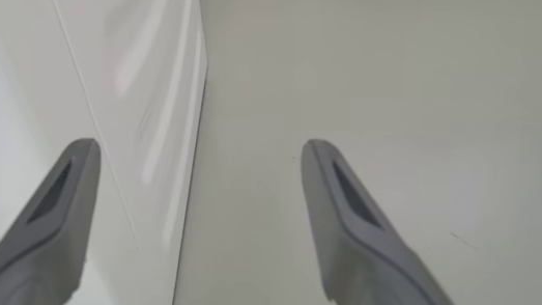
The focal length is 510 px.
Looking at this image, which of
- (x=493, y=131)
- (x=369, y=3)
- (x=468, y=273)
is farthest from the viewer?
(x=369, y=3)

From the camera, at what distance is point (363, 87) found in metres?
0.766

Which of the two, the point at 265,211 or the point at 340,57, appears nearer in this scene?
the point at 265,211

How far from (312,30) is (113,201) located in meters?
0.613

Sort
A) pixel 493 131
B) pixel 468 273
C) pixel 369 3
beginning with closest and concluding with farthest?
pixel 468 273, pixel 493 131, pixel 369 3

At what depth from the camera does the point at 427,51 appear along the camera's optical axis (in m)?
0.823

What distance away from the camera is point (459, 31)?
85.6 cm

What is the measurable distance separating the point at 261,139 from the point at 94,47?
419mm

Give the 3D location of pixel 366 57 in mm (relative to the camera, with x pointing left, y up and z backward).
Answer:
(-144, 148, -816)

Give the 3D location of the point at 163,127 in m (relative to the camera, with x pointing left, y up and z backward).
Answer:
(0.101, 0.023, -0.466)

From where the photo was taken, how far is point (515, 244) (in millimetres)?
585

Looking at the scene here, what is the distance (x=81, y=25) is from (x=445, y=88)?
60.6 cm

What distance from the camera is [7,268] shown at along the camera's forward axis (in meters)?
0.071

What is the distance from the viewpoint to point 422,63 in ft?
2.630

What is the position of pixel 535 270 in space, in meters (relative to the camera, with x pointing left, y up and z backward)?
(-0.260, -0.116, -0.564)

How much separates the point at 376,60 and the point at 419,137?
16.7 centimetres

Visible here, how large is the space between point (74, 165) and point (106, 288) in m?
0.251

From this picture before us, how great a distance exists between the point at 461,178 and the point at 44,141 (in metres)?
0.534

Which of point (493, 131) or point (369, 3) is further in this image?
point (369, 3)

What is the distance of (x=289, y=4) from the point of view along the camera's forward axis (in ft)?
3.008

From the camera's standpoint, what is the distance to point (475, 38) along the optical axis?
0.842 m

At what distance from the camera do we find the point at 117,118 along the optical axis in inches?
12.88

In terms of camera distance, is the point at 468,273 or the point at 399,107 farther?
the point at 399,107
